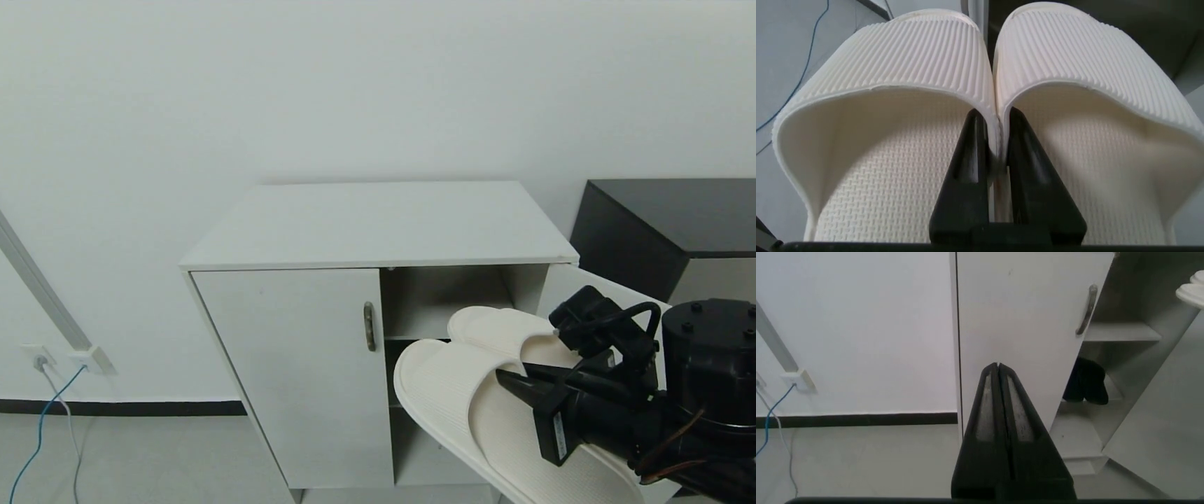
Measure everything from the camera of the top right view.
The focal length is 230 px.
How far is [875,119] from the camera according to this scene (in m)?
0.19

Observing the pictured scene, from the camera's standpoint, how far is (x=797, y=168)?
154 mm

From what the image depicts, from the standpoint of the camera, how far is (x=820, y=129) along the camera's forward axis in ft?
0.53

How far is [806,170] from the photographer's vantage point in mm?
158

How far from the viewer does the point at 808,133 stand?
0.16 meters

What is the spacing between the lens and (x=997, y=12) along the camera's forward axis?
0.48m

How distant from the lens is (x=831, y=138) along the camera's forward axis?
0.17m

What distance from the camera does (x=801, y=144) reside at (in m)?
0.16
